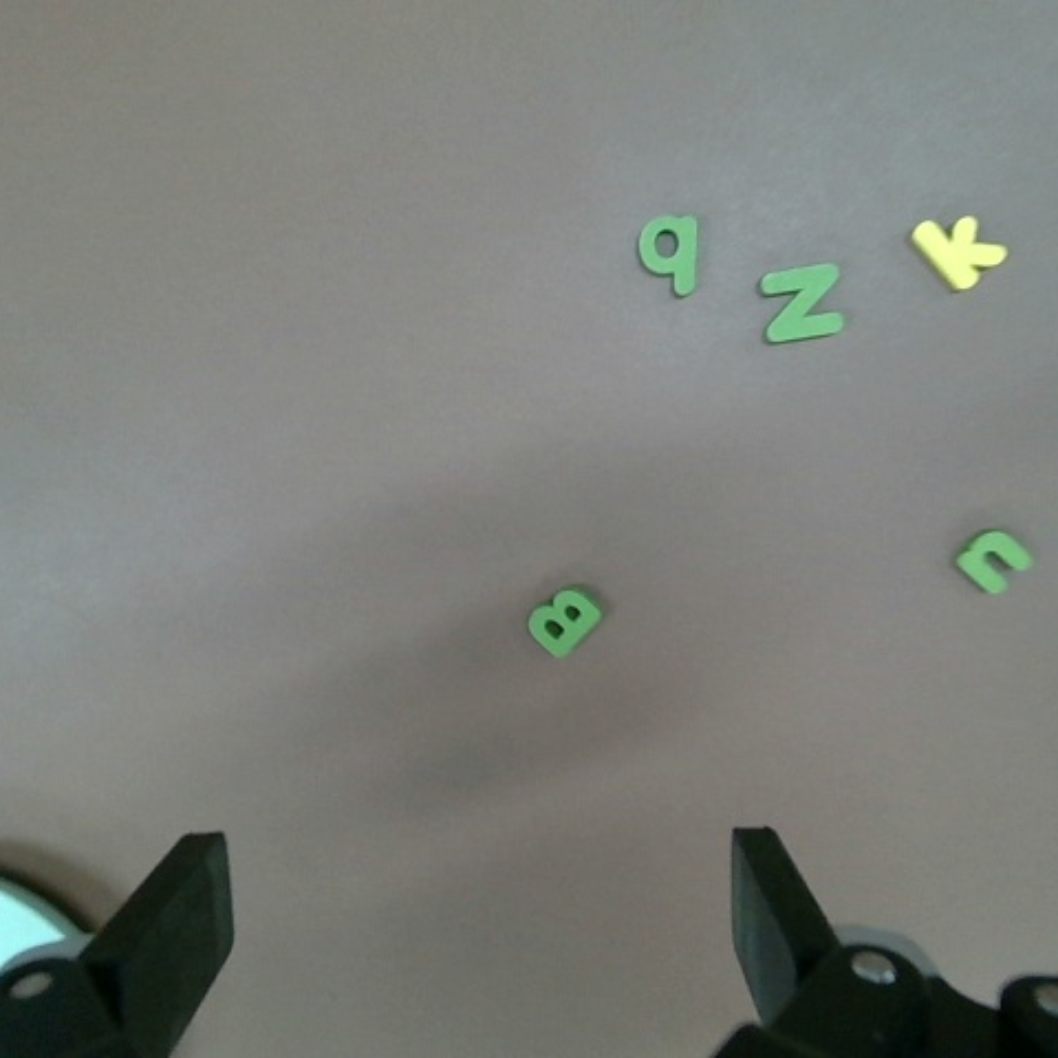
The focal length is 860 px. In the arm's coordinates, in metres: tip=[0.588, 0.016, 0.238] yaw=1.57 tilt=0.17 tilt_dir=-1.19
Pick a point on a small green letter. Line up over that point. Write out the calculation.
Small green letter: at (682, 230)
Going straight down, the gripper lands at: (590, 567)
Gap right in the image ≈ 0.041 m
Gap up in the image ≈ 0.150 m
Image right, in the arm's axes = (cos(yaw), sin(yaw)) = (cos(1.57), sin(1.57)) = (0.001, 1.000)
Image up, in the arm's axes = (-sin(yaw), cos(yaw)) = (-1.000, 0.001)
Move = gap right · image right + gap up · image up = 0.041 · (0.001, 1.000) + 0.150 · (-1.000, 0.001) = (-0.150, 0.041) m
Goal = tip + move = (0.588, 0.016) + (-0.150, 0.041) = (0.438, 0.057) m
Distance to move = √((-0.150)² + 0.041²) = 0.156 m
Lined up already (within 0.02 m)? 0.156 ≥ 0.02, so no
